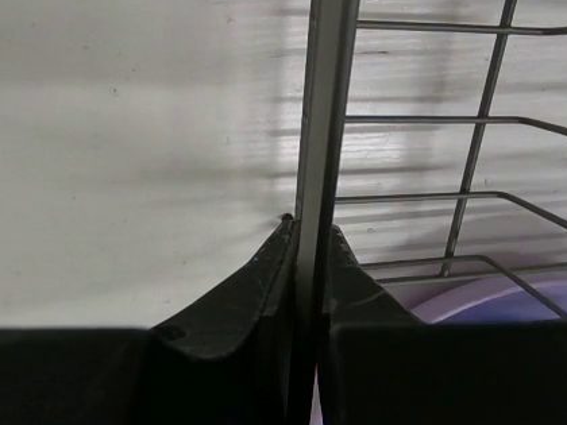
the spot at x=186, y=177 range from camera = 7.5 in.
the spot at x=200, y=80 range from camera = 6.7 in.
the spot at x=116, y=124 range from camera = 6.9 in.
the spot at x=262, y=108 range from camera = 7.1 in.
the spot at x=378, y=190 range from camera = 8.2 in.
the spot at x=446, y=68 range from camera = 7.2 in.
